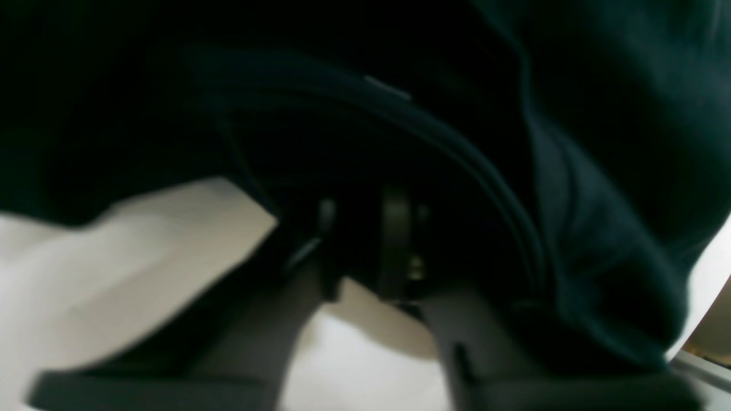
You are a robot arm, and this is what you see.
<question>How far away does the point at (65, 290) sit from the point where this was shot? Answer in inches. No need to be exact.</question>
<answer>roughly 4 in</answer>
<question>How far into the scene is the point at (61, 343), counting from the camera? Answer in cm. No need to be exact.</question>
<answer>roughly 9 cm</answer>
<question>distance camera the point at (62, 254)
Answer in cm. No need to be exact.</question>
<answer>roughly 9 cm</answer>
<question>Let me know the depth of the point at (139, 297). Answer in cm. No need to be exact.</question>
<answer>roughly 10 cm</answer>
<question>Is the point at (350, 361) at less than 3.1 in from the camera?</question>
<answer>no</answer>
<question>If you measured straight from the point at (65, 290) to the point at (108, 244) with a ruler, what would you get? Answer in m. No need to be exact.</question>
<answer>roughly 0.02 m</answer>
